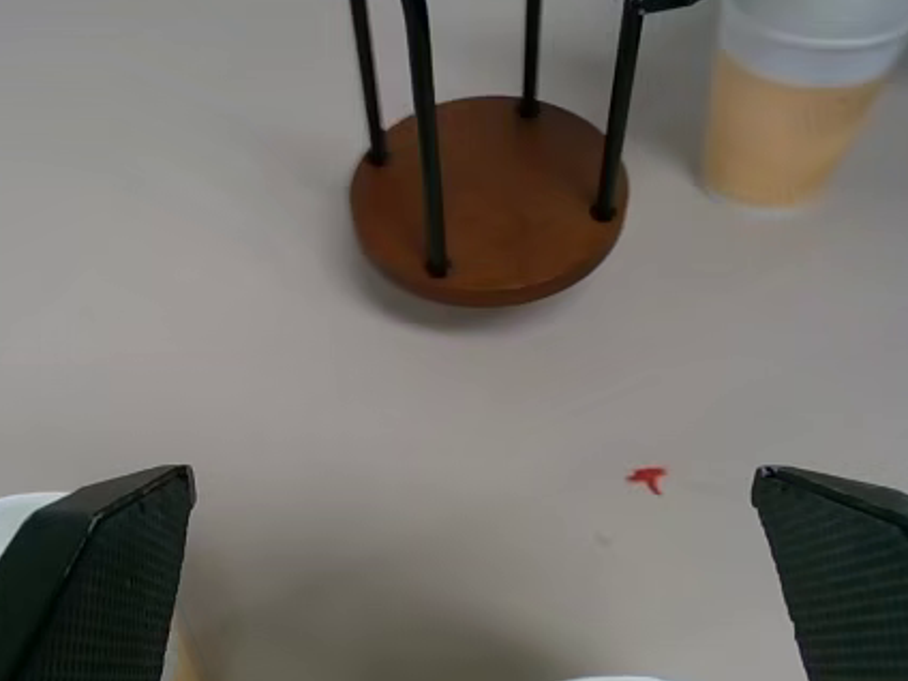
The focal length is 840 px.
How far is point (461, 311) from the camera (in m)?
0.344
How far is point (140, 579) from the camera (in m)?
0.085
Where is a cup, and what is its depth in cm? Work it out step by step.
Pixel: (791, 110)
Edges: (718, 33), (865, 117)
Size in the image = sqrt((865 - 718)^2 + (117 - 33)^2) = 169 px
Physical size ≈ 6.5 cm
Depth = focal length * physical size / size in the image = 840 * 6.5 / 169 = 32.3 cm
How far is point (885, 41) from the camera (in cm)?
29.3
